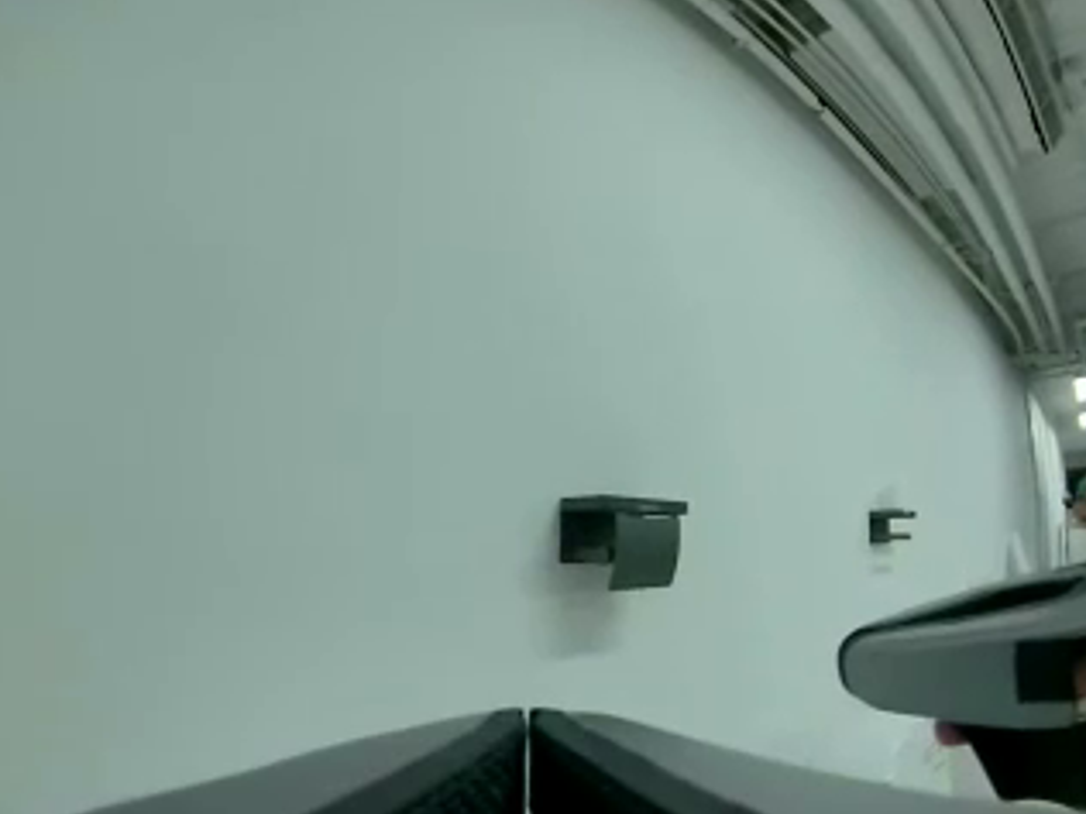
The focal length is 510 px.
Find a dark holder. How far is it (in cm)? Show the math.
Pixel: (623, 534)
Opposite edges: (561, 542), (678, 542)
Span in pixels = 678 - 561 = 117 px
Real span: about 17.4 cm
Distance = focal length * real span / span in pixels = 510 * 17.4 / 117 = 75.8 cm
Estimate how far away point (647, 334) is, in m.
0.916
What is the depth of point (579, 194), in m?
0.868
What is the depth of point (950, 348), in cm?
215.0
